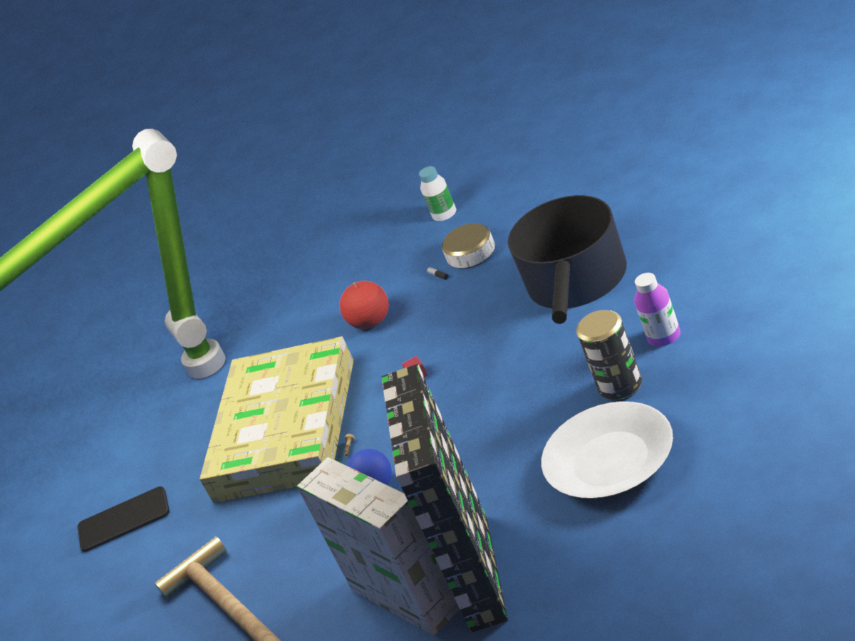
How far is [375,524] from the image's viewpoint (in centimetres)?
220.3

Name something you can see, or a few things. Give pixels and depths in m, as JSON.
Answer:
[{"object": "pot", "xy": [563, 239], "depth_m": 2.871}, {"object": "bottle", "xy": [436, 194], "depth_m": 3.038}]

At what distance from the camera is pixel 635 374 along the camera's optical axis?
253.8cm

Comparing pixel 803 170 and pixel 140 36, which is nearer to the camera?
pixel 803 170

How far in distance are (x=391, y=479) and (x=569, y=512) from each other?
0.999 ft

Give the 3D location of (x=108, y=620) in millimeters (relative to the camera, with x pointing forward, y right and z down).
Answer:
(2553, -460, 433)

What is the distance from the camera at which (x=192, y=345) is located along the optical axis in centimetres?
290.4

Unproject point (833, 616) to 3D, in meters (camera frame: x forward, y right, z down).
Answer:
(2.117, 0.485, 0.354)

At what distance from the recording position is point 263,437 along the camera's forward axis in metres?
2.676

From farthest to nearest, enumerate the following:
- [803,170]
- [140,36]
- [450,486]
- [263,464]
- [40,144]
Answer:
[140,36] > [40,144] > [803,170] > [263,464] > [450,486]

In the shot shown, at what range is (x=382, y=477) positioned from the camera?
253.6 centimetres

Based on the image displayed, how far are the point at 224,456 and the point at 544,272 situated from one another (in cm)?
56.2

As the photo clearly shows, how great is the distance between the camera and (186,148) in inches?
141.56

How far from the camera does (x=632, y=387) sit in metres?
2.538

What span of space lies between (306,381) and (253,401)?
0.090 m

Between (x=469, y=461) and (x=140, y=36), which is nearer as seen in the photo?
(x=469, y=461)

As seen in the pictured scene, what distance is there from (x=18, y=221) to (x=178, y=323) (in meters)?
0.853

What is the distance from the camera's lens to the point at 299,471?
262.1cm
